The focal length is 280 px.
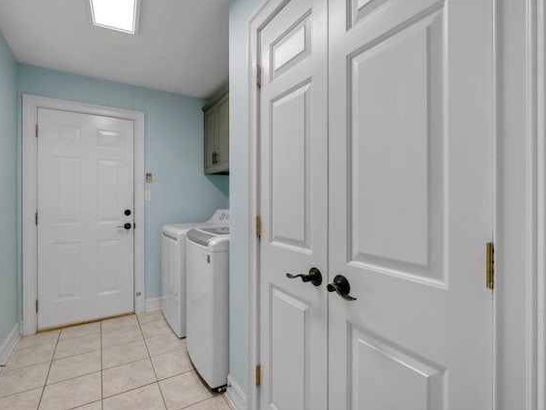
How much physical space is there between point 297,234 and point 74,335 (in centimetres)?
246

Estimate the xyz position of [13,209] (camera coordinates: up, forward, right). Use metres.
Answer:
(-0.04, 2.21, -2.18)

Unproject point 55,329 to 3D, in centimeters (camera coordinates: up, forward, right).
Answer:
(-115, 246, -202)

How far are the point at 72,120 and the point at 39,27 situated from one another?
0.86m

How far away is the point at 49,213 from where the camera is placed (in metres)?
2.45

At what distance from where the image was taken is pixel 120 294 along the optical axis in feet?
9.07

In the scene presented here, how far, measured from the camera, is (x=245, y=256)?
147cm

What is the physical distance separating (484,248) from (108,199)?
2.98 m

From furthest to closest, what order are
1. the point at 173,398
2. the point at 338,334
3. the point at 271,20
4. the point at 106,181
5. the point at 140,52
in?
the point at 106,181, the point at 140,52, the point at 173,398, the point at 271,20, the point at 338,334

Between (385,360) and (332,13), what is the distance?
113 cm

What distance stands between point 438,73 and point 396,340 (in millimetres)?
708

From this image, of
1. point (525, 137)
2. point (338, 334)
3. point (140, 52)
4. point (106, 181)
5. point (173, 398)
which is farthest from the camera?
point (106, 181)

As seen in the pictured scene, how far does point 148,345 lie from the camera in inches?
87.9

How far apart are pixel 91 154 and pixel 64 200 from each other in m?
0.51

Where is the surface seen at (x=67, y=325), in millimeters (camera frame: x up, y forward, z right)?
(-1137, 2518, -1947)

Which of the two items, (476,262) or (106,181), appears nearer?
(476,262)

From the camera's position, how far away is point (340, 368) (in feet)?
3.14

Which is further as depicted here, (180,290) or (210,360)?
(180,290)

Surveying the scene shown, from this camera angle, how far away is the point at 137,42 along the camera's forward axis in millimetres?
2048

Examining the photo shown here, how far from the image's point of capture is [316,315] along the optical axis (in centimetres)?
107

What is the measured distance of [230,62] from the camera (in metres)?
1.62

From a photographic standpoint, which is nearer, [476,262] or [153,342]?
[476,262]

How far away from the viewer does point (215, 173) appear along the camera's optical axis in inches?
125
